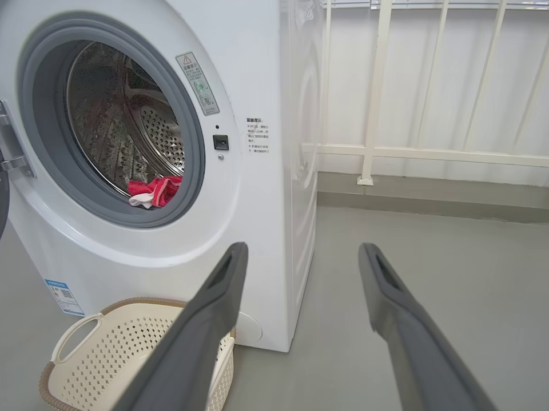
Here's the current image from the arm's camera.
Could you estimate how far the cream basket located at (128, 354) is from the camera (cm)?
Estimated at 60.0 cm.
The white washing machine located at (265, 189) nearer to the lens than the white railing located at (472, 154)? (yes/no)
Yes
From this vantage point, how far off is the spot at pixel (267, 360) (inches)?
Somewhere near 23.0 in.
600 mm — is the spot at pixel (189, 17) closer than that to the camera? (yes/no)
Yes
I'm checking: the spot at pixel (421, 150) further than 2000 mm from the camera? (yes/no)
No
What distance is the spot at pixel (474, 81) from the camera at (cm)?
Somewhere near 98.7 cm.
